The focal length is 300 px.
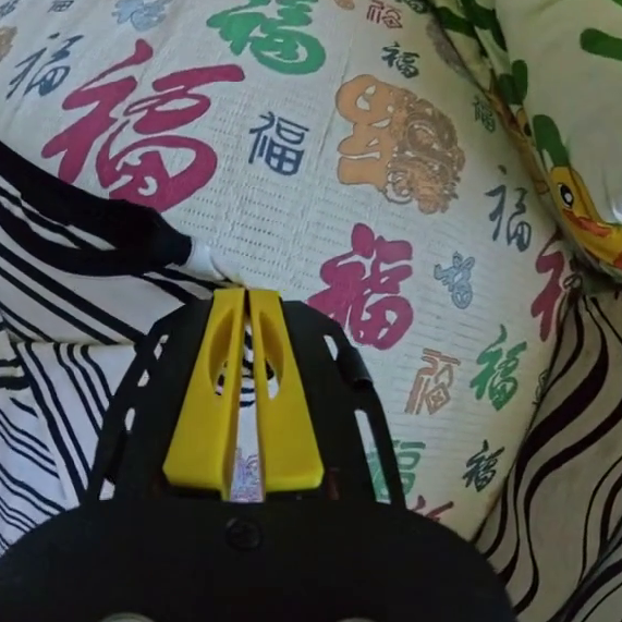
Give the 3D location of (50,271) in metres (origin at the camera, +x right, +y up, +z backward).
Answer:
(-0.248, 0.037, -0.222)

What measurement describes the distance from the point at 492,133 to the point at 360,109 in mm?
216

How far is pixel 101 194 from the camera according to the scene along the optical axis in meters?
0.232

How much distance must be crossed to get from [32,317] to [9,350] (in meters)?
0.049

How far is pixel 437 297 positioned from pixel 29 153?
1.571 ft

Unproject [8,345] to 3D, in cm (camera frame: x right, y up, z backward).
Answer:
(-30.5, -4.1, -21.0)

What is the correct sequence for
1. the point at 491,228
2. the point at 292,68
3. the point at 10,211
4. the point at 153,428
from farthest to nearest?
the point at 491,228, the point at 292,68, the point at 10,211, the point at 153,428

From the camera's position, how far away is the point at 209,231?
10.40 inches

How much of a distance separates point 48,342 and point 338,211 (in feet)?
1.052

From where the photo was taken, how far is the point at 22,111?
0.195 metres

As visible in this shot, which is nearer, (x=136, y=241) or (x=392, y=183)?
(x=136, y=241)

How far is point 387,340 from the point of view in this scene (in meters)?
0.319

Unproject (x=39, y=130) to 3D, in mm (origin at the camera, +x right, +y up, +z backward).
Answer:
(-283, 198, -205)

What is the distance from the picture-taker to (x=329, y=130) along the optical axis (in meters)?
0.292

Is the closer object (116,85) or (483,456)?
(116,85)

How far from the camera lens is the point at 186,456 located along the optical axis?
6.0cm

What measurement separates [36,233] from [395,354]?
0.394 m

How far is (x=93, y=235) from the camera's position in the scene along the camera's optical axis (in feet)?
0.759

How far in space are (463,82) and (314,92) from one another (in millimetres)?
246

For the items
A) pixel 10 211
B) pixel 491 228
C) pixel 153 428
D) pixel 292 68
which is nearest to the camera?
pixel 153 428

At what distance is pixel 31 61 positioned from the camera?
18.9 cm

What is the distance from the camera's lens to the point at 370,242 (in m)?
0.309
